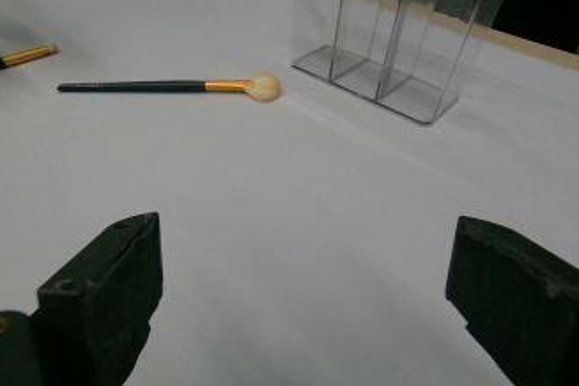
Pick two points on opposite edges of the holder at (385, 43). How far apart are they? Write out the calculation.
Actual size: about 13.3 cm
Edges: (293, 58), (475, 58)
Size in pixels = 475 - 293 = 182 px
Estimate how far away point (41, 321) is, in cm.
6.5
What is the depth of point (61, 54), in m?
0.331
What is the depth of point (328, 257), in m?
0.186
